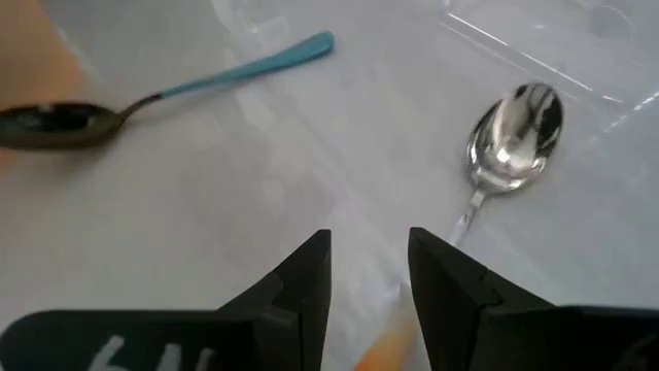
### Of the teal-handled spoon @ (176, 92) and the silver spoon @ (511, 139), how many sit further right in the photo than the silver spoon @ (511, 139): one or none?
none

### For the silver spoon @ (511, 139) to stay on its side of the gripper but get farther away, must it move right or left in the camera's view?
right

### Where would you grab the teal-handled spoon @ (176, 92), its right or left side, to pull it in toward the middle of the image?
right

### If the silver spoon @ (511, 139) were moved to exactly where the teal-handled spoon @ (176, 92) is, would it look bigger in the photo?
no

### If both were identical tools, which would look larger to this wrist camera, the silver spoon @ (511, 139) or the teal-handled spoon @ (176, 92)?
the silver spoon

